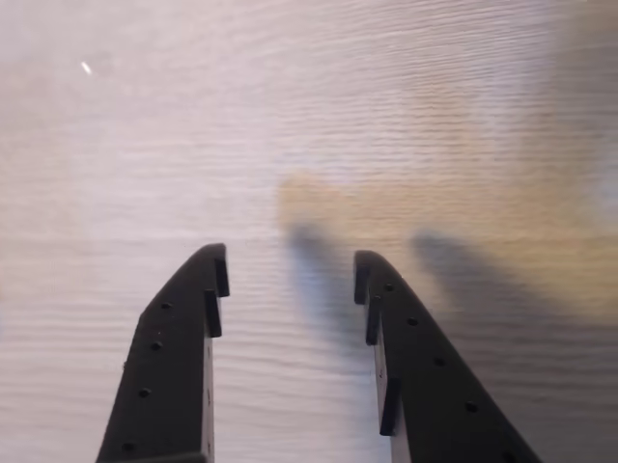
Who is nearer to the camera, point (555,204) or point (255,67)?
Point (555,204).

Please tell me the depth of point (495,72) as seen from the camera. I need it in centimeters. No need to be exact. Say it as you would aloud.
Thirteen centimetres.

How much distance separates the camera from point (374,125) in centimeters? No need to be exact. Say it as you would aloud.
Fourteen centimetres.

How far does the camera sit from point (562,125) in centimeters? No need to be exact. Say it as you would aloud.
Thirteen centimetres.

